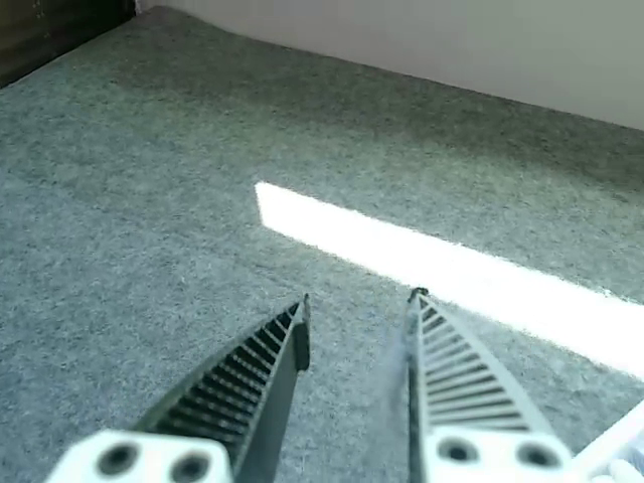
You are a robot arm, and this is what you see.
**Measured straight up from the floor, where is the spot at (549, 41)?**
roughly 6.0 cm

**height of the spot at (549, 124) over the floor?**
roughly 0.0 cm

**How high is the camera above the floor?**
roughly 24.1 cm

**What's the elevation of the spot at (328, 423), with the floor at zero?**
roughly 0.0 cm

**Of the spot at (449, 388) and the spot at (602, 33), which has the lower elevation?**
the spot at (602, 33)

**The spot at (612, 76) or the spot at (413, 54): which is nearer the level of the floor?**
the spot at (413, 54)

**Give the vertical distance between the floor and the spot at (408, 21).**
roughly 5.2 cm

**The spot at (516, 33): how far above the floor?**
roughly 6.1 cm

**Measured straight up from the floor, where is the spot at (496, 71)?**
roughly 2.3 cm

